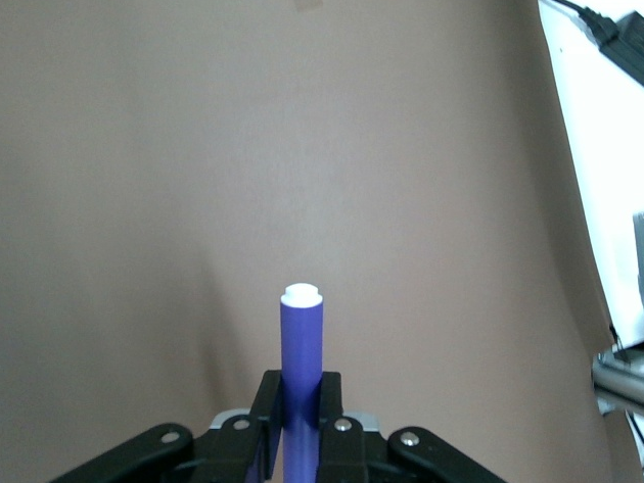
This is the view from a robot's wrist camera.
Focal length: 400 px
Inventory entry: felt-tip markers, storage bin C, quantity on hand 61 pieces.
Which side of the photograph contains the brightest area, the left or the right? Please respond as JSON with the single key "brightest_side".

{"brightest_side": "right"}

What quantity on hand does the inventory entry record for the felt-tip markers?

The inventory entry records a quantity of 61 pieces.

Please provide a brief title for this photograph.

Gripper Holding a Purple Cylinder

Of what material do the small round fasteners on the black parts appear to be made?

The small round fasteners appear to be made of metal.

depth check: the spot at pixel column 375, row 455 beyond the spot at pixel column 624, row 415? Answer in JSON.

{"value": false}

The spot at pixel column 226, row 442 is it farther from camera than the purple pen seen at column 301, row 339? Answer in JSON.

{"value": false}

